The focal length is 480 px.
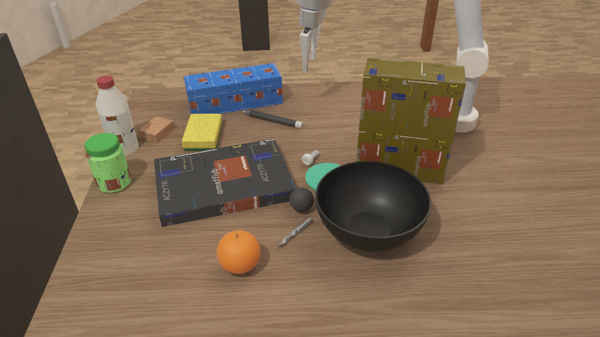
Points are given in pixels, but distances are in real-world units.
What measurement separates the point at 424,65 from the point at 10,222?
0.95 m

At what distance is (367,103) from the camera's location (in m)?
0.83

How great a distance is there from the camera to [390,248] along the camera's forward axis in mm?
729

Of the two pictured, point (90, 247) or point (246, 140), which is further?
point (246, 140)

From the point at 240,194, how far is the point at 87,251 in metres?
0.26

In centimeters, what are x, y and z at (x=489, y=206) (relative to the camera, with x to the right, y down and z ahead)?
(33.7, 6.7, 86.0)

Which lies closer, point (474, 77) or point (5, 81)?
point (474, 77)

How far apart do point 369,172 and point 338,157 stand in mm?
136

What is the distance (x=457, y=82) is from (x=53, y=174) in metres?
1.07

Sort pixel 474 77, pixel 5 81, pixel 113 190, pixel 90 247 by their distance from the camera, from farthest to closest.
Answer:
pixel 5 81 > pixel 474 77 > pixel 113 190 > pixel 90 247

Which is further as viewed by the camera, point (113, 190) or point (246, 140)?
point (246, 140)

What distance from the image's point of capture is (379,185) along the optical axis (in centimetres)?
85.3

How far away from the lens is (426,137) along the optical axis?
0.85 metres

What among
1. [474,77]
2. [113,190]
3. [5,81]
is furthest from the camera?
[5,81]

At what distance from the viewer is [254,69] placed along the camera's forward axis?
112.2cm

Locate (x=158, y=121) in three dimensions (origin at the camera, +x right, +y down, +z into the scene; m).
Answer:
(-0.306, -0.102, 1.045)

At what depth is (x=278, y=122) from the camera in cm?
106.6

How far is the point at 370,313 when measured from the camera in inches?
27.10

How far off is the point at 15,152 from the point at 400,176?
2.915ft

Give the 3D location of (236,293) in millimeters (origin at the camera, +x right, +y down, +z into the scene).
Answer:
(-95, 186, 717)

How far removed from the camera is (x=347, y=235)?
71.4 cm

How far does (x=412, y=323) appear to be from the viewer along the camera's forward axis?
26.55 inches

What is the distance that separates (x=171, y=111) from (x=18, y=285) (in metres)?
0.53
